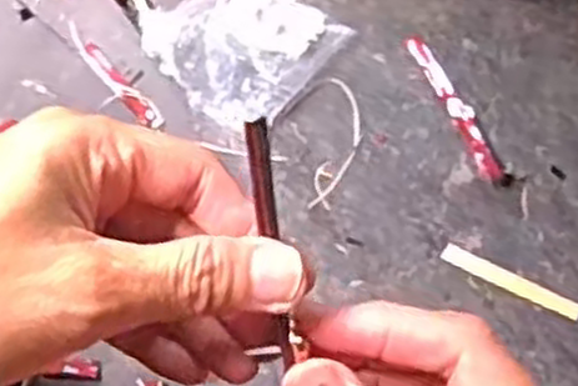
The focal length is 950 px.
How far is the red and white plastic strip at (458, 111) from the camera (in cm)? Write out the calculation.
Edges: (416, 37), (500, 186)
Actual span ≈ 13.2 cm
Span in pixels = √((500 - 416)² + (186 - 37)²) = 171 px
Depth = focal length · actual span / span in pixels = 950 · 13.2 / 171 = 73.3 cm
